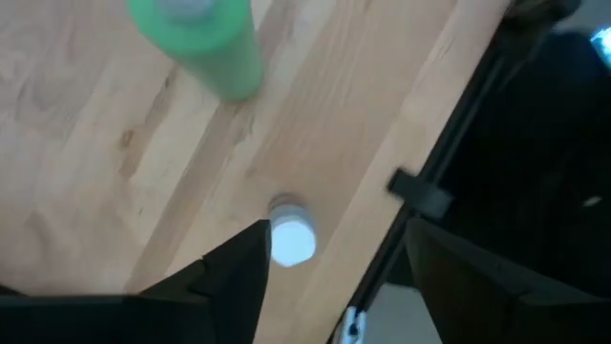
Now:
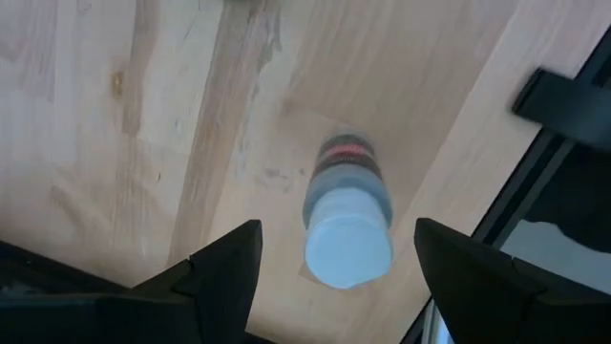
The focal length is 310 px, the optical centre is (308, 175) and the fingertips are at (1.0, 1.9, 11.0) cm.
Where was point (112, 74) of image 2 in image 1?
[125, 131]
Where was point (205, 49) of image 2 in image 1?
[201, 125]
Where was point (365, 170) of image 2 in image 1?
[303, 209]
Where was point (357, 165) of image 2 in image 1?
[298, 204]
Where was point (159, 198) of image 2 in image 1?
[135, 229]
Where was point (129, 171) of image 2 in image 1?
[114, 205]
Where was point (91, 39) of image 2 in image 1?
[116, 105]
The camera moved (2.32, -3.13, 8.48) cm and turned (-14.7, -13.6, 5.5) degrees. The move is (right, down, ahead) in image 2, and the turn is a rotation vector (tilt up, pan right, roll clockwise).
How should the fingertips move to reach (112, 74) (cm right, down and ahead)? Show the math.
Match in image 1: (125, 131)
Lens distortion: small
With the camera's turn undone = (125, 131) rotated by (14.7, 13.6, -5.5) degrees = (199, 68)
Parallax in x = 199 - 112 = 87 px
Pixels from centre = 199 - 308 = -109 px
Depth = (focal length × move right - pixels from centre × move ahead) / parallax = (310 × 2.32 - (-109) × 8.48) / 87 = (719.2 - (-924.32)) / 87 = 1643.52 / 87 = 18.9 cm
Right of the camera ≈ -12.1 cm
Down from the camera ≈ -6.2 cm
Offset = (right, down, depth) - fingertips = (-12.1, -6.2, 18.9) - (1.0, 1.9, 11.0) = (-13.1, -8.1, 7.9) cm
Between the fingers? no
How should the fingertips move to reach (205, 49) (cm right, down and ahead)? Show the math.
Match in image 1: (201, 125)
Lens distortion: small
With the camera's turn undone = (201, 125) rotated by (14.7, 13.6, -5.5) degrees = (266, 51)
Parallax in x = 266 - 205 = 61 px
Pixels from centre = 266 - 308 = -42 px
Depth = (focal length × move right - pixels from centre × move ahead) / parallax = (310 × 2.32 - (-42) × 8.48) / 61 = (719.2 - (-356.16)) / 61 = 1075.36 / 61 = 17.6 cm
Right of the camera = (x - centre x) × depth / focal length = (205 - 308) × 17.6 / 310 = -5.8 cm
Down from the camera = (y - centre y) × depth / focal length = (49 - 175) × 17.6 / 310 = -7.2 cm
Offset = (right, down, depth) - fingertips = (-5.8, -7.2, 17.6) - (1.0, 1.9, 11.0) = (-6.8, -9.1, 6.6) cm
Between the fingers? no
